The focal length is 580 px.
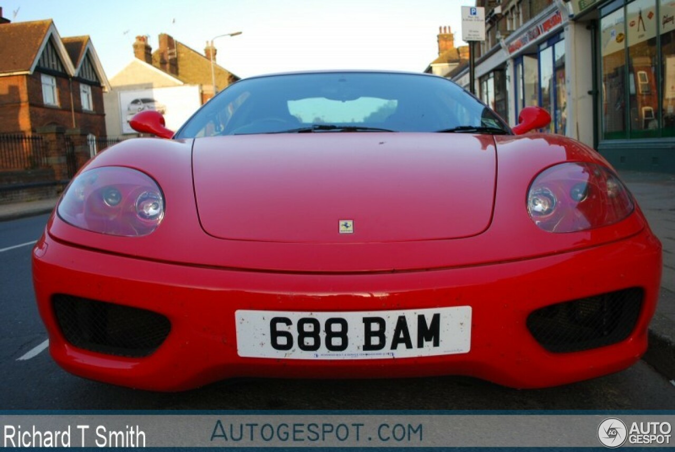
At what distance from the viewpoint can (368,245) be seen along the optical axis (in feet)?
5.28

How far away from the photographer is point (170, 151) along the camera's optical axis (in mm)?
2076

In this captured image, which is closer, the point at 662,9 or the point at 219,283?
the point at 219,283

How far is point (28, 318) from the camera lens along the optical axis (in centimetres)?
331

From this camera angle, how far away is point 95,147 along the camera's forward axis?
1139 inches

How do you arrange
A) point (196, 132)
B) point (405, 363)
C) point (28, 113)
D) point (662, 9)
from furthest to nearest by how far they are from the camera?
point (28, 113) → point (662, 9) → point (196, 132) → point (405, 363)

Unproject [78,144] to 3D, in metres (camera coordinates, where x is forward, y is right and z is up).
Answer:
(20.38, -9.11, 2.88)

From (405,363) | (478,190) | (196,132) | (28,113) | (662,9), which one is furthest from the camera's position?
(28,113)

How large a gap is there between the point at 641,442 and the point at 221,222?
1.39m

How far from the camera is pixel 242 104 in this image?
2.89 m

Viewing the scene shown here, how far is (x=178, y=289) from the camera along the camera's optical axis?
1546mm

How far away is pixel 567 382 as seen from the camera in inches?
64.1

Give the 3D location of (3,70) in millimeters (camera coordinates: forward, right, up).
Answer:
(26812, -15455, 7185)

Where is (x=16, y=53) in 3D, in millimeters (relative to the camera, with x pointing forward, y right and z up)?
(27812, -15398, 8262)

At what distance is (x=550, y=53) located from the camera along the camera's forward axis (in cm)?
1680

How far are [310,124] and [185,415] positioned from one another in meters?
1.38

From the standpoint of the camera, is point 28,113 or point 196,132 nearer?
point 196,132

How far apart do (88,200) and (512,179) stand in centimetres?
135

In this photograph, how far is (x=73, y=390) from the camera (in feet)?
6.98

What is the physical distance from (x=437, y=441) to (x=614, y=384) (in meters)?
0.84

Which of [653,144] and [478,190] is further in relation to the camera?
[653,144]

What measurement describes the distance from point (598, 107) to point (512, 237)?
14.1m

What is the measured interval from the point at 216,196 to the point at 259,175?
17cm
